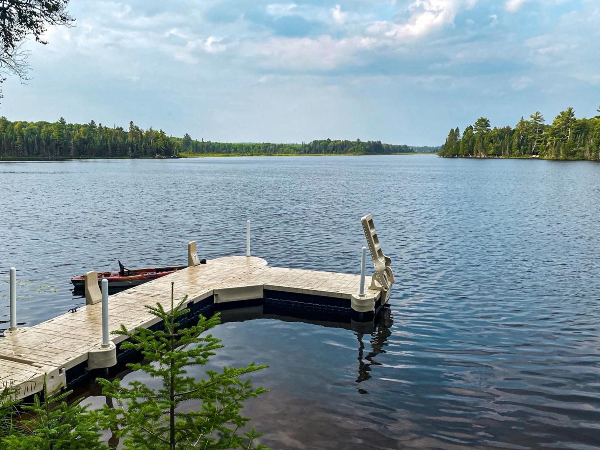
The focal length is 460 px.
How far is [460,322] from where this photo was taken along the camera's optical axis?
13.7 meters

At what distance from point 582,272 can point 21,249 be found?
26014 mm

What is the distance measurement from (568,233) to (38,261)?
29236 millimetres

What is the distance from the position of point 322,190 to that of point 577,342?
48803mm

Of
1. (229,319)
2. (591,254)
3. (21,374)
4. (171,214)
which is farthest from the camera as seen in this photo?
(171,214)

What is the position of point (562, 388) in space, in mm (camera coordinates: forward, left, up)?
(9977, -5649, -3521)

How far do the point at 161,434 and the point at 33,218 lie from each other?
33543mm

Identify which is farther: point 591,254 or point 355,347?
point 591,254

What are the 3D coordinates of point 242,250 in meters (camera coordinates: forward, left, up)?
(23.29, 2.95, -1.29)

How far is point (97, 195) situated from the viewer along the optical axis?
49431mm

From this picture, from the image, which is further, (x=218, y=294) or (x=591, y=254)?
(x=591, y=254)

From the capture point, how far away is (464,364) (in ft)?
36.2

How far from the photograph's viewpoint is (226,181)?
7709cm

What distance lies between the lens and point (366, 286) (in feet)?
47.3

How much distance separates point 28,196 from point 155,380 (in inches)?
1782

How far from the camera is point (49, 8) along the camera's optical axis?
1276 cm

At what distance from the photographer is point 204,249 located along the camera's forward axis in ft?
77.2

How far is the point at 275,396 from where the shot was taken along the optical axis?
9.41 meters

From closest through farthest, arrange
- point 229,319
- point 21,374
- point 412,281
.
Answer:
point 21,374 < point 229,319 < point 412,281

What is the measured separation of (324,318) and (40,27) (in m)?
11.8

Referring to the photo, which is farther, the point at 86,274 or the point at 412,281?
the point at 412,281

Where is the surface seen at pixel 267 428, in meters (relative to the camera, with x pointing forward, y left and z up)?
(8.19, 0.58, -3.64)

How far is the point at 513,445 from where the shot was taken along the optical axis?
7954 mm
